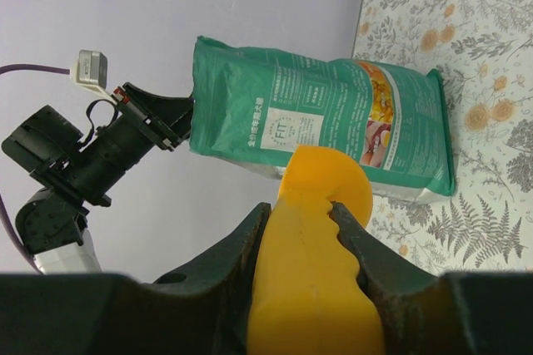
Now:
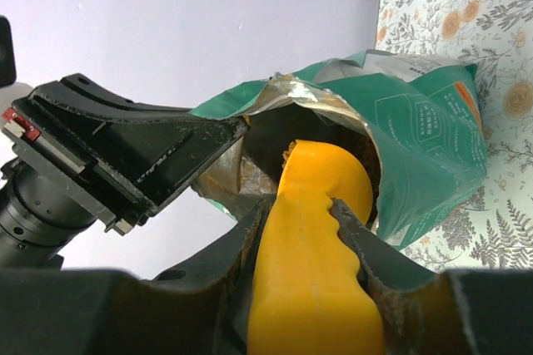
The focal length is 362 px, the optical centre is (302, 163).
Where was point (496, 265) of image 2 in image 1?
[447, 241]
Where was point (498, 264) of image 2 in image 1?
[447, 240]
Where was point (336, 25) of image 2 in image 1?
[321, 11]
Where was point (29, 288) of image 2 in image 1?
on the gripper
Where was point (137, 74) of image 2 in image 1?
[131, 45]
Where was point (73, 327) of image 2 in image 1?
on the gripper
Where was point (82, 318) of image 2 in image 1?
on the gripper
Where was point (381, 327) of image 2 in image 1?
on the gripper
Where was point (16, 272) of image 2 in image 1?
on the gripper
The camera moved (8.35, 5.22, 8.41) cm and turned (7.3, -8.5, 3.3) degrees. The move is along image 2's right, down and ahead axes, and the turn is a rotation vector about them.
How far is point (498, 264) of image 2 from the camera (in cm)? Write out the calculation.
In image 1: (447, 240)
Lens distortion: small
Corrected for the turn = (447, 240) rotated by (-7.3, 8.5, -3.3) degrees = (527, 287)
Parallax in x = 527 - 498 = 29 px
Pixels from centre = 527 - 302 = 225 px
Depth = (focal length * move right - pixels from centre * move ahead) / parallax = (362 * 8.35 - 225 * 8.41) / 29 = (3022.7 - 1892.25) / 29 = 1130.45 / 29 = 39.0 cm
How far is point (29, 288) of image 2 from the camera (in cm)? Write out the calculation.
In image 1: it moves with the camera, so can't triangulate
Estimated depth: about 3.3 cm
